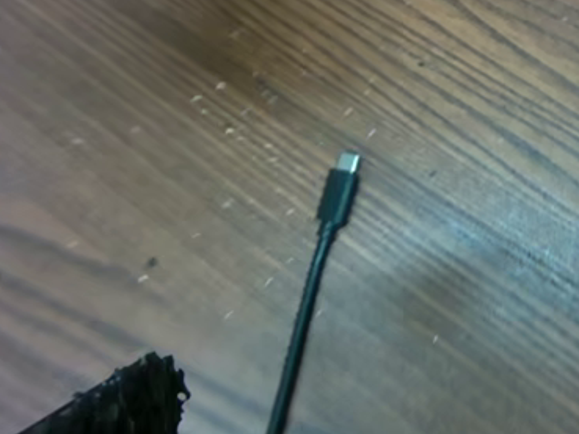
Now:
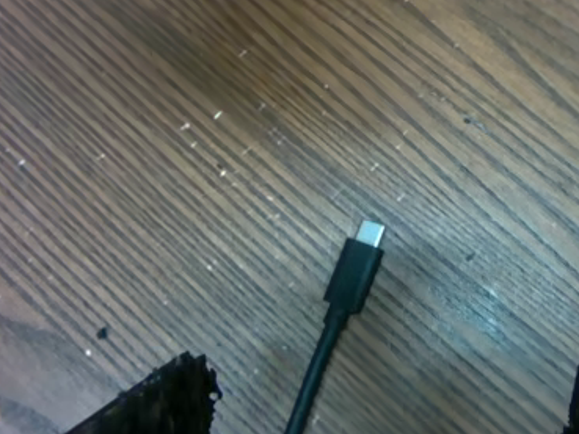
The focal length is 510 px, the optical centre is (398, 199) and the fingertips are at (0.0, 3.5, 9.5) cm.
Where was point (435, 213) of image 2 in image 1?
[401, 142]
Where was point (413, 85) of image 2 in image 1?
[374, 41]
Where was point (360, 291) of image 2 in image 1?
[343, 208]
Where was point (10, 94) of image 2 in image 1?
[63, 91]
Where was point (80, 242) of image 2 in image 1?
[129, 196]
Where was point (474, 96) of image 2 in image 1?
[426, 43]
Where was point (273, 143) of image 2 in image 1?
[266, 102]
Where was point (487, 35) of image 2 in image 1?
out of view
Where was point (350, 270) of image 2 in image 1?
[334, 192]
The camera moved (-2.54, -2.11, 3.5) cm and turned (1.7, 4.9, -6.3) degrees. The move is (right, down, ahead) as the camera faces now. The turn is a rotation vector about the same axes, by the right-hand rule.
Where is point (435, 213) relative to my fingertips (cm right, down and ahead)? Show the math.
Match in image 1: (401, 142)
Lens distortion: small
With the camera's turn undone = (401, 142) rotated by (-1.7, -4.9, 6.3) degrees = (363, 155)
Disparity in x = 363 - 435 = -72 px
Pixels from centre = 363 - 398 = -35 px
Depth = (focal length × move right - pixels from centre × move ahead) / disparity = (510 × (-2.54) - (-35) × 3.5) / (-72) = (-1295.4 - (-122.5)) / (-72) = -1172.9 / (-72) = 16.3 cm
Right of the camera = (x - centre x) × depth / focal length = (435 - 398) × 16.3 / 510 = 1.2 cm
Down from the camera = (y - centre y) × depth / focal length = (213 - 199) × 16.3 / 510 = 0.4 cm
Offset = (right, down, depth) - fingertips = (1.2, 0.4, 16.3) - (0.0, 3.5, 9.5) = (1.2, -3.1, 6.8) cm
Between the fingers? no
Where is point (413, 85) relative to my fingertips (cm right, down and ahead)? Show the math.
Match in image 1: (374, 41)
Lens distortion: small
With the camera's turn undone = (374, 41) rotated by (-1.7, -4.9, 6.3) degrees = (347, 52)
Disparity in x = 347 - 413 = -66 px
Pixels from centre = 347 - 398 = -51 px
Depth = (focal length × move right - pixels from centre × move ahead) / disparity = (510 × (-2.54) - (-51) × 3.5) / (-66) = (-1295.4 - (-178.5)) / (-66) = -1116.9 / (-66) = 16.9 cm
Right of the camera = (x - centre x) × depth / focal length = (413 - 398) × 16.9 / 510 = 0.5 cm
Down from the camera = (y - centre y) × depth / focal length = (85 - 199) × 16.9 / 510 = -3.8 cm
Offset = (right, down, depth) - fingertips = (0.5, -3.8, 16.9) - (0.0, 3.5, 9.5) = (0.5, -7.3, 7.4) cm
Between the fingers? no
